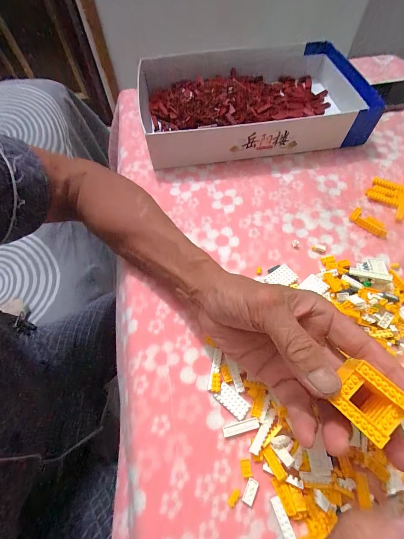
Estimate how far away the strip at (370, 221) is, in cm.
32.6
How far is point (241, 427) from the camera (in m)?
0.215
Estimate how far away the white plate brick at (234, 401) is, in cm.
22.6
